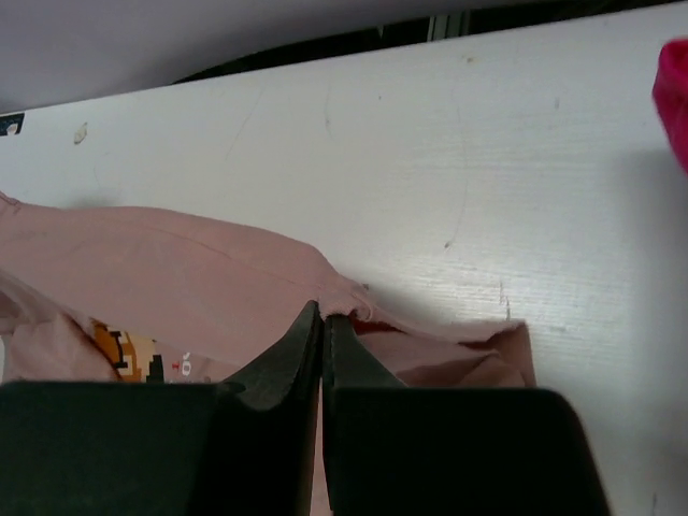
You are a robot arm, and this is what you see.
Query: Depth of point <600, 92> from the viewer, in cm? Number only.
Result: 29.8
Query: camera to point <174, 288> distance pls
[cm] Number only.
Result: 31.8
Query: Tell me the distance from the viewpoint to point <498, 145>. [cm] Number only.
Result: 32.2
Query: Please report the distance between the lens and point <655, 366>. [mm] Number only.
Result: 256
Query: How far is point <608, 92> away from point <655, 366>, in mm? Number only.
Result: 188
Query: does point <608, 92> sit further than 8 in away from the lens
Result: Yes
